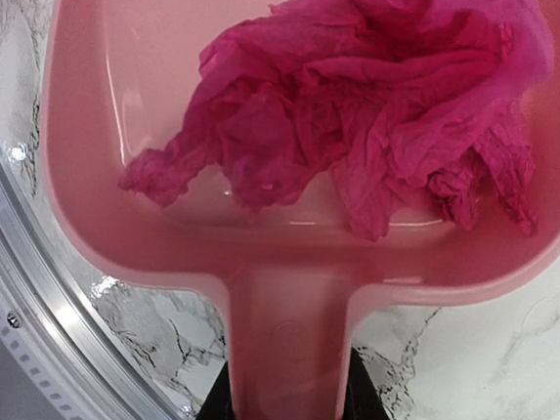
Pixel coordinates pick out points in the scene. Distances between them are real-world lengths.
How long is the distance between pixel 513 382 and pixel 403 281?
0.095 metres

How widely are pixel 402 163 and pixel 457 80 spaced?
23mm

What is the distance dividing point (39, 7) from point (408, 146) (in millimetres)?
143

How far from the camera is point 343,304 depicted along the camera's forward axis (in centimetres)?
6.6

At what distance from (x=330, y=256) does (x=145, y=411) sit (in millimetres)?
141

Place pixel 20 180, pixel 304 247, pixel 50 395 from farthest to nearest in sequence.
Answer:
pixel 50 395
pixel 20 180
pixel 304 247

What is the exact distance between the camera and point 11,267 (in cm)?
13.7

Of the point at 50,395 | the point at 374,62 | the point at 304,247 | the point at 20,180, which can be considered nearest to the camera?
the point at 374,62

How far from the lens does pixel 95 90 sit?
9.0 cm

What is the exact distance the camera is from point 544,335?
0.303 ft

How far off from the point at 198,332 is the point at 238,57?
0.315 ft

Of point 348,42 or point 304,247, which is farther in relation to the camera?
point 304,247

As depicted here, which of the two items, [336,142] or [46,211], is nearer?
[336,142]

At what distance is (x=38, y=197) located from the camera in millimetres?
117

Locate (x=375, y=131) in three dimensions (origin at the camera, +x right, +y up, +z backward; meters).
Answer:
(0.020, 0.017, -0.069)

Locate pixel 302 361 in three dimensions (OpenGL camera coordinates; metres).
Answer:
(0.005, -0.032, -0.067)

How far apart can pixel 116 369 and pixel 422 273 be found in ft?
0.479

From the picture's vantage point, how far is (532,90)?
0.233 ft

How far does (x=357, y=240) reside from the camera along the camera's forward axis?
90 millimetres

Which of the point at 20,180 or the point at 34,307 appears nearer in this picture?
the point at 20,180

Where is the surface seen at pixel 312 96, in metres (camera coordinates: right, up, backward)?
(0.007, 0.024, -0.069)

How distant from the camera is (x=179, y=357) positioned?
4.86 inches

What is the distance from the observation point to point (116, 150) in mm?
98
